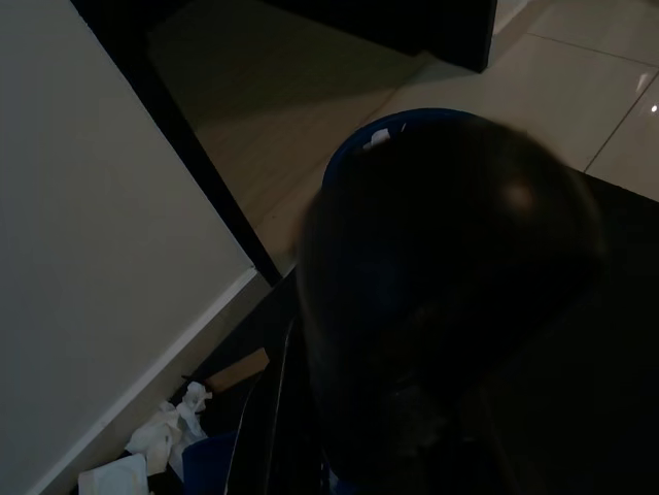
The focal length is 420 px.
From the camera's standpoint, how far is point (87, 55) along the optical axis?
1.332 feet

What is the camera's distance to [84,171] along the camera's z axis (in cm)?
46.1

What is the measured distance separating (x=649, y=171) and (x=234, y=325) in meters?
0.863

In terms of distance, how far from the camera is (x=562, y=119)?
2.893 ft

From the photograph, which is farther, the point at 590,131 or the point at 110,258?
the point at 590,131

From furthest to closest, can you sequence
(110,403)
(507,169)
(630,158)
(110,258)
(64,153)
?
(630,158), (110,403), (110,258), (64,153), (507,169)

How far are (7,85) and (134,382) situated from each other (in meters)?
0.487

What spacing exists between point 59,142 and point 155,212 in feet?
0.504

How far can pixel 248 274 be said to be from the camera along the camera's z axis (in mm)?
762

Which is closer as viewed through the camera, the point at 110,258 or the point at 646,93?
the point at 110,258

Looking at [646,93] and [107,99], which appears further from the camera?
[646,93]

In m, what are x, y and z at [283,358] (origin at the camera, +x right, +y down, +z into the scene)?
(-0.008, 0.020, 0.072)

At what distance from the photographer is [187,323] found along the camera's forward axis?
70.9 centimetres

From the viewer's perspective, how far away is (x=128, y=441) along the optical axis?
724 millimetres

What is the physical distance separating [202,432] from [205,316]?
20.3cm

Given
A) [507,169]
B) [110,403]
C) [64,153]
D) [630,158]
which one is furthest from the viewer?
[630,158]

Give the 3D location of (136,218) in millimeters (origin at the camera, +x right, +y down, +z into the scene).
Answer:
(-255, -34, 540)

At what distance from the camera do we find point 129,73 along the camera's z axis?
441 millimetres

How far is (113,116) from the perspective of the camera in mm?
455

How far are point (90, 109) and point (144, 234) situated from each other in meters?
0.182

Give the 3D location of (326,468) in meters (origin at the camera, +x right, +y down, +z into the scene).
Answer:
(-0.001, 0.040, 0.073)

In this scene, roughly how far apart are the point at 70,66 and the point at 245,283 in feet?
1.462

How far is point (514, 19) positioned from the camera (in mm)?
1004
